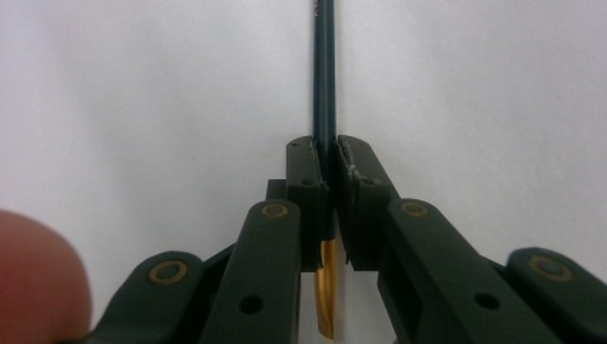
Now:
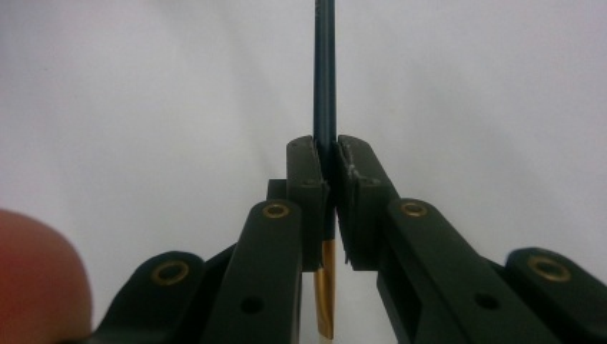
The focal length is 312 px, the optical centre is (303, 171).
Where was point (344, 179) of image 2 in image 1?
on the gripper
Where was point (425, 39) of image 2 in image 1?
out of view
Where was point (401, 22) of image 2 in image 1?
out of view
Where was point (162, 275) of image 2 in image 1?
on the gripper
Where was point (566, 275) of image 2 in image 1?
on the gripper
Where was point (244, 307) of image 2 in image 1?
on the gripper
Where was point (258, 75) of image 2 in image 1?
out of view
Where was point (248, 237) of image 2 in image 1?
on the gripper
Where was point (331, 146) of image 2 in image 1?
on the gripper
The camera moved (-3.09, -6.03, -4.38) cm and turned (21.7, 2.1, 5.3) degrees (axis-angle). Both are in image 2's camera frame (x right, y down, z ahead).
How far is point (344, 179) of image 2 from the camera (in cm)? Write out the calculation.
Match in image 1: it moves with the camera, so can't triangulate
Depth ≈ 8.6 cm
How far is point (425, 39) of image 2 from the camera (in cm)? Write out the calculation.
Match in image 1: out of view, so can't triangulate
Depth ≈ 20.0 cm
